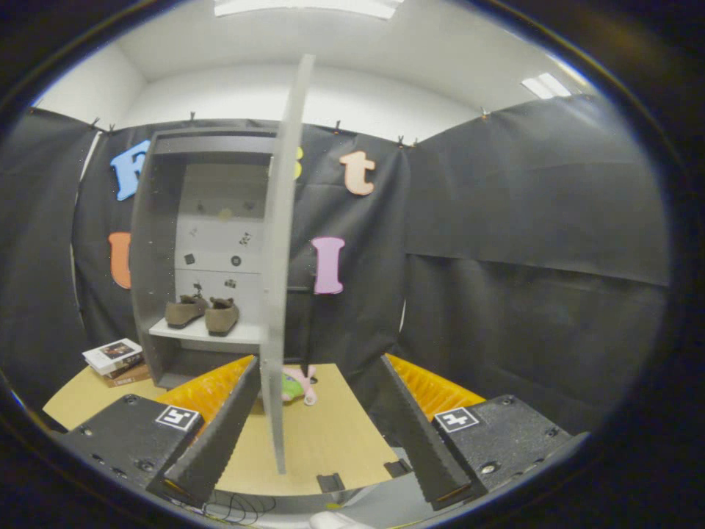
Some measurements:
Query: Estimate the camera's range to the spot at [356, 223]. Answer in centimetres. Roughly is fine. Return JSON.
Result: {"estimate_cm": 112}
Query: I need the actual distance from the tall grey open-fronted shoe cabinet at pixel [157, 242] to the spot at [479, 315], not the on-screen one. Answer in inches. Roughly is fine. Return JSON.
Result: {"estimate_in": 46}
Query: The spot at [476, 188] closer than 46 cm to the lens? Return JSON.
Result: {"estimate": false}
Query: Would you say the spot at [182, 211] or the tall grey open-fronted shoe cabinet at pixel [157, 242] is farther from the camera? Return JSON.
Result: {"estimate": "spot at [182, 211]"}
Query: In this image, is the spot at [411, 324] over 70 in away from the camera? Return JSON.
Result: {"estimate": false}
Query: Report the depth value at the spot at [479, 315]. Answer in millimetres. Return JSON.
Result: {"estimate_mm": 813}
